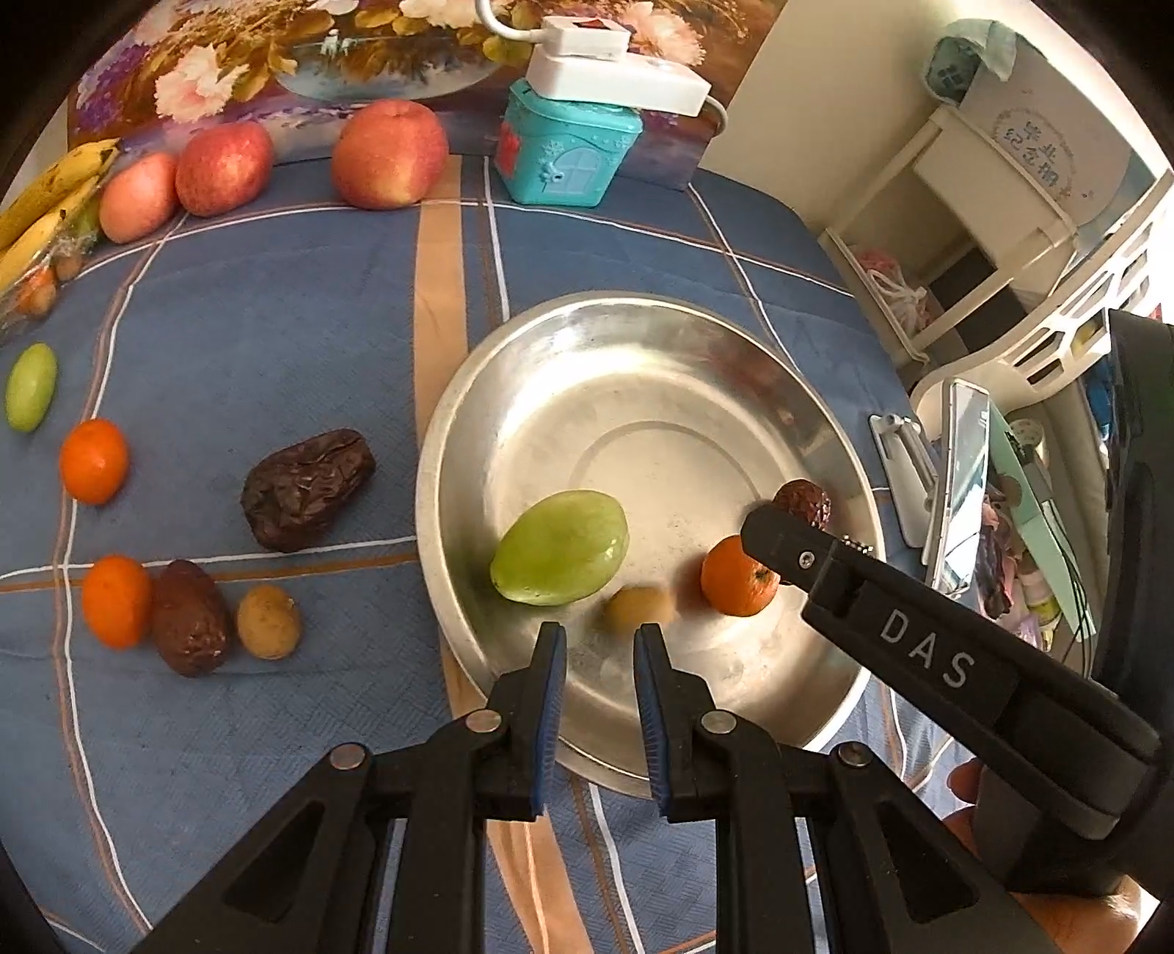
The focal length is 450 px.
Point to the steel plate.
(470, 412)

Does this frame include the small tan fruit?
yes

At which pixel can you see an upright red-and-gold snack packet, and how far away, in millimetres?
I don't see any upright red-and-gold snack packet in this image.

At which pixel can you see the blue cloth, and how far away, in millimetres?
(279, 309), 166 millimeters

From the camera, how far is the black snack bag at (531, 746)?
The camera can't see the black snack bag from here.

